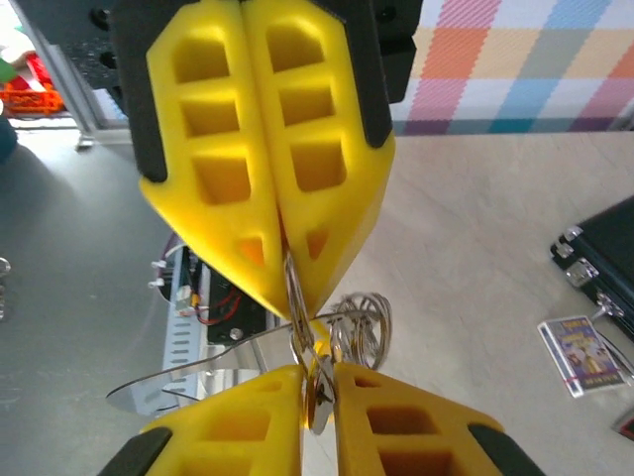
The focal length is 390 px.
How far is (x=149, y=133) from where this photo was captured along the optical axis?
0.241 feet

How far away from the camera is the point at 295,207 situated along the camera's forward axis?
74 mm

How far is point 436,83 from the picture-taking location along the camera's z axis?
673 mm

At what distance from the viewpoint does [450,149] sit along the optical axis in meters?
0.676

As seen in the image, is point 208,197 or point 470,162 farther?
point 470,162

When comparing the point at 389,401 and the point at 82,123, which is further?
the point at 82,123

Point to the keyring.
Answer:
(362, 319)

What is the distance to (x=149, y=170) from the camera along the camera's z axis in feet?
0.240

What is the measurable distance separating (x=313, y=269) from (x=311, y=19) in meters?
0.049

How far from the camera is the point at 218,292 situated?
1.596 feet

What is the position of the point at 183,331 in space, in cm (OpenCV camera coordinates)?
(-15.4, 11.0, 46.5)

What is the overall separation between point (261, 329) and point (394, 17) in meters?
0.403

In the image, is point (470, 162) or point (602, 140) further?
point (602, 140)

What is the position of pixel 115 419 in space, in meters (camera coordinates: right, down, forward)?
(-0.207, 0.190, 0.406)

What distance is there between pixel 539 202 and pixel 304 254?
25.65 inches

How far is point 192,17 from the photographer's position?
0.244 feet

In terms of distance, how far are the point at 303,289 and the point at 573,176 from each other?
73.7 cm

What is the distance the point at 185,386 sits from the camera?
1.409 feet
